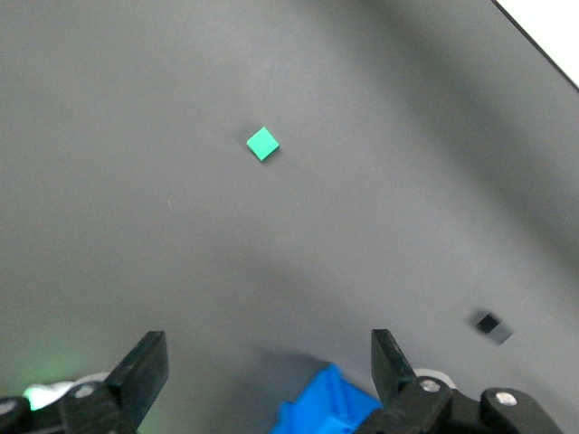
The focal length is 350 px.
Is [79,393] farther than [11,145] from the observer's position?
No

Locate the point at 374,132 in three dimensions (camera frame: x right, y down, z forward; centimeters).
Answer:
(13.1, -14.1, 55.9)

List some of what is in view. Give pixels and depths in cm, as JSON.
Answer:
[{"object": "green cube", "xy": [262, 143], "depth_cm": 53.9}, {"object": "black cube", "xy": [488, 325], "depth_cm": 63.0}]

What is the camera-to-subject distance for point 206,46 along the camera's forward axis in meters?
0.527

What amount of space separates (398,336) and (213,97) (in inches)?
20.62

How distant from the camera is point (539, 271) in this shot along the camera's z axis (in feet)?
2.021

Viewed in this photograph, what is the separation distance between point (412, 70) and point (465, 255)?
32.2 cm

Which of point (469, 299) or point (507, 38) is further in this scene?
point (469, 299)

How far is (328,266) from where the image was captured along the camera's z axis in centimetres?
60.8

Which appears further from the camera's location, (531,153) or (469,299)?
(469,299)

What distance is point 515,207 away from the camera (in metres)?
0.590

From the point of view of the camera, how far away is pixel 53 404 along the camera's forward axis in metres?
0.108

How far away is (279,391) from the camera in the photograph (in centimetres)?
66.1

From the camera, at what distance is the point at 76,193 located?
22.58 inches

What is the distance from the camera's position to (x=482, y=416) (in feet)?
0.320

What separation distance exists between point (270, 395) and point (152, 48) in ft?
2.077

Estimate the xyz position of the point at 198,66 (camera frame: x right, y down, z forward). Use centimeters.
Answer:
(-14.3, -23.6, 53.4)

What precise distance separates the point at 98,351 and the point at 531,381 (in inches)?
32.17
